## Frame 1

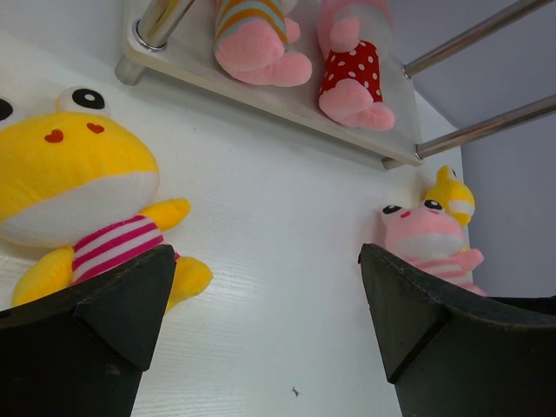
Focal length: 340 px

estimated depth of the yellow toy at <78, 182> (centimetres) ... 22
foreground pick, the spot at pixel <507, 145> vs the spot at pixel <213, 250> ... spot at pixel <213, 250>
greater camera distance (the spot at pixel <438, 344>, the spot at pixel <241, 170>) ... spot at pixel <241, 170>
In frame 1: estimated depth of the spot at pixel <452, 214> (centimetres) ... 61
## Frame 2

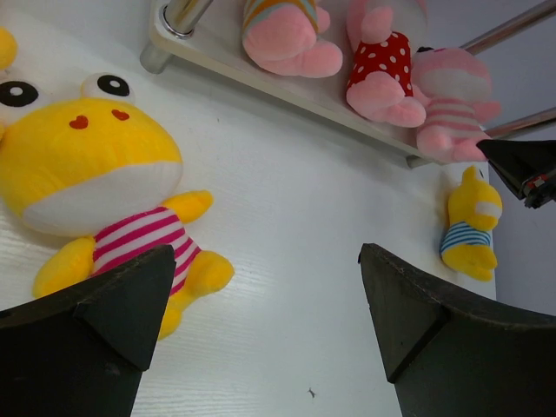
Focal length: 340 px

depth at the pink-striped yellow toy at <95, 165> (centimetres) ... 21
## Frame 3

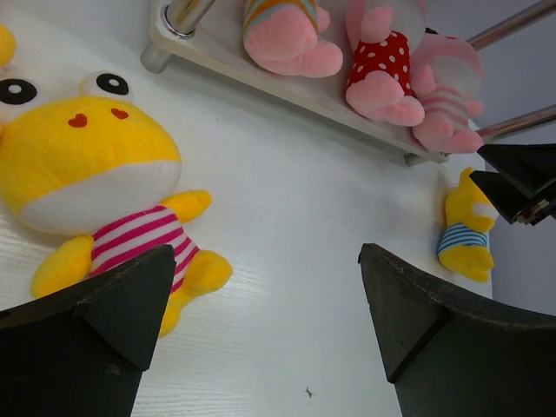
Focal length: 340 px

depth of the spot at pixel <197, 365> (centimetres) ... 31
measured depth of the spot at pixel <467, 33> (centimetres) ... 61
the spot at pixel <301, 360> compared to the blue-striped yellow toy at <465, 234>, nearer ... spot at pixel <301, 360>
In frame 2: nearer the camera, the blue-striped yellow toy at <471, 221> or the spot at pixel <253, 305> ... spot at pixel <253, 305>
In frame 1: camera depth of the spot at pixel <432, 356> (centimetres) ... 8
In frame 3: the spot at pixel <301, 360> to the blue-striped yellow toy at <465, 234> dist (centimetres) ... 38
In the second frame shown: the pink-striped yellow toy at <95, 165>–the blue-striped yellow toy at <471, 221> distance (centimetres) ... 59
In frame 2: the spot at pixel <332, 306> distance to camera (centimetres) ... 43
